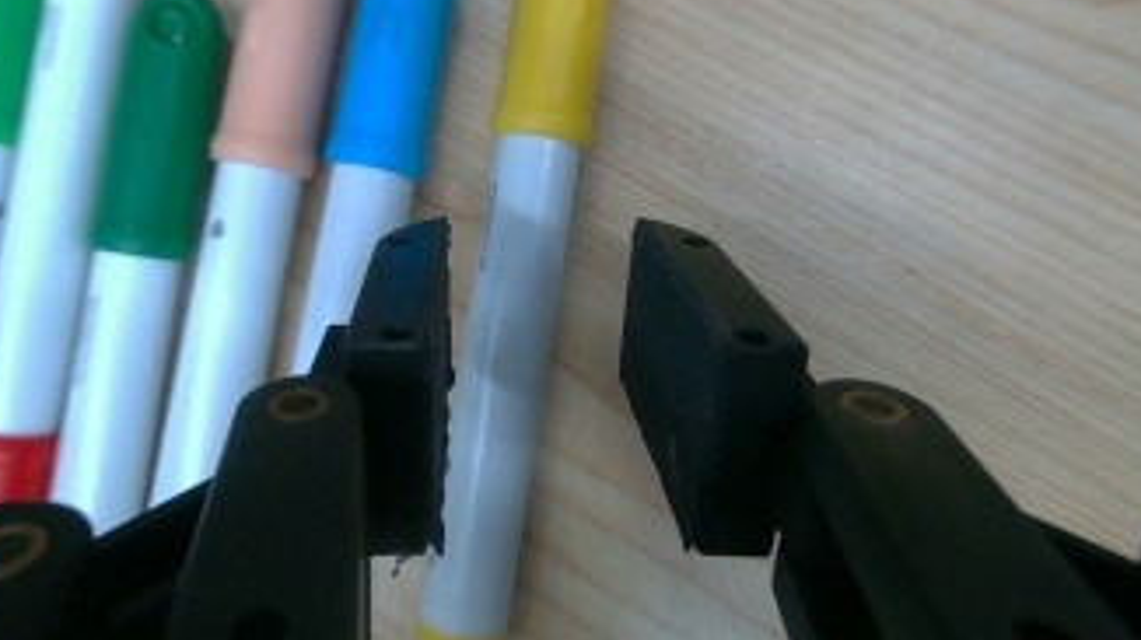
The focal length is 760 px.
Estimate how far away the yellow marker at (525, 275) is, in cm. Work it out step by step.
Real size ≈ 1.4 cm
Edge pixels: (477, 268), (560, 281)
Size in pixels = √((560 − 477)² + (281 − 268)²) = 84 px
Distance = focal length × real size ÷ size in pixels = 760 × 1.4 ÷ 84 = 12.7 cm
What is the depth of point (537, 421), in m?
0.128
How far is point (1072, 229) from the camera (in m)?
0.136
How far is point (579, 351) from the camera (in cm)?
13.7
